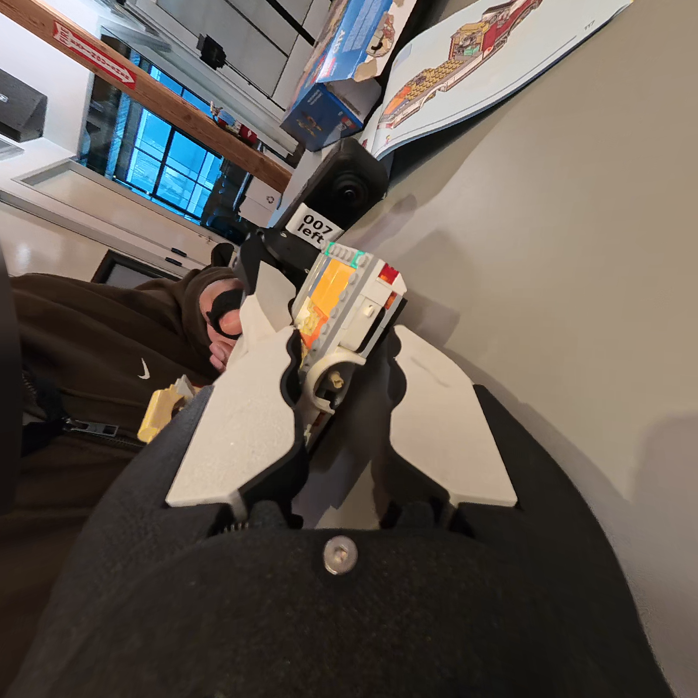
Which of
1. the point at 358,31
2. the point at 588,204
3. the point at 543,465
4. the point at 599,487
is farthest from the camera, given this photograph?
the point at 358,31

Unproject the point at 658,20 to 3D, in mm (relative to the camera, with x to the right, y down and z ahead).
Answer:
(133, -142, 129)

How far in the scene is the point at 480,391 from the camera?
9.1cm

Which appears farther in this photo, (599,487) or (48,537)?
(48,537)

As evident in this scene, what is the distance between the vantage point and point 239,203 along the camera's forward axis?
367.0 centimetres

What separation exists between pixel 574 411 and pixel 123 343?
387mm

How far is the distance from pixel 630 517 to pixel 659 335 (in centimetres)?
5.7

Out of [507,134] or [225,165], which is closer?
[507,134]

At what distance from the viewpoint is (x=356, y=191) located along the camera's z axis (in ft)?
0.691

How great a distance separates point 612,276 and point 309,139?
0.583 metres

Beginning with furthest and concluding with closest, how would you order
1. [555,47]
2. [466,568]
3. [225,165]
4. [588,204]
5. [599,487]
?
[225,165]
[555,47]
[588,204]
[599,487]
[466,568]

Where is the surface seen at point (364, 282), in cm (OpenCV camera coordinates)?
(0.6, -2.7, 12.1)

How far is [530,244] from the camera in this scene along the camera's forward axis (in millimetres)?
143

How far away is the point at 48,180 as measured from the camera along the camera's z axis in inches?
113.59

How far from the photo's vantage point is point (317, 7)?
436.9 centimetres

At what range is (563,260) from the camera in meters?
0.128

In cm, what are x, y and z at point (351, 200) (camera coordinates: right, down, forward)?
(0.1, -10.8, 21.6)

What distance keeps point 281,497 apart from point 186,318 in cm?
32.6

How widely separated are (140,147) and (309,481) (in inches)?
227.17

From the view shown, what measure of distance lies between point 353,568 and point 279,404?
4.7cm

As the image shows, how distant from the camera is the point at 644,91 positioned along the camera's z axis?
0.124 m

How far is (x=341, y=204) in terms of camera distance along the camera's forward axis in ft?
0.721

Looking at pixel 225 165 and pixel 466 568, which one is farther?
pixel 225 165
